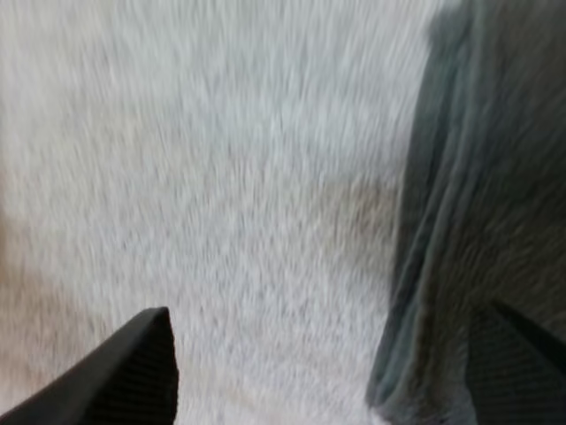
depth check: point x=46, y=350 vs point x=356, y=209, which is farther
point x=46, y=350

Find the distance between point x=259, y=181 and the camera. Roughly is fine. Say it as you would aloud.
two hundred fourteen millimetres

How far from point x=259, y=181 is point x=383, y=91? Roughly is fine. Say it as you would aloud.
sixty millimetres

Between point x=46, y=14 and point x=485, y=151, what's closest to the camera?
point x=485, y=151

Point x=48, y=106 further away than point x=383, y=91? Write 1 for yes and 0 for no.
1

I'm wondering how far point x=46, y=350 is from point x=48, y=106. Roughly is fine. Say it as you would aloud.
one hundred thirty-one millimetres

